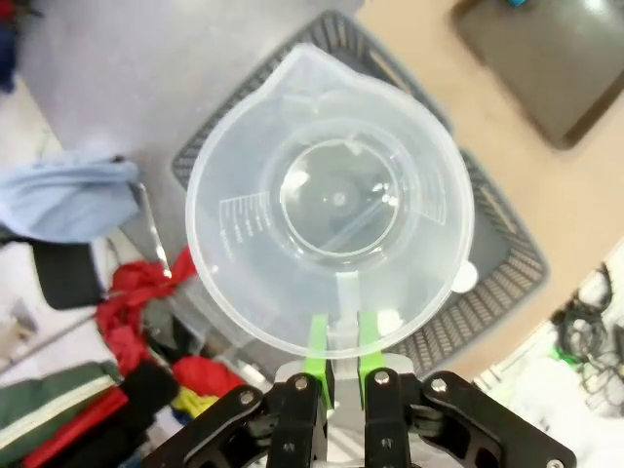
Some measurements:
depth at the point at (80, 215) (inches):
44.4
farthest of the point at (565, 162) and the point at (97, 283):
point at (97, 283)
distance camera to the point at (179, 120) (inches):
57.9
spatial distance the point at (565, 162) to the point at (11, 211) (inches):
58.3
the point at (532, 108) range from camera (inches):
18.0
d(the point at (80, 215), the point at (532, 108)) (inches):
55.1
camera depth of the point at (11, 211) (inches):
34.1
range to the point at (34, 394) (inches):
29.9
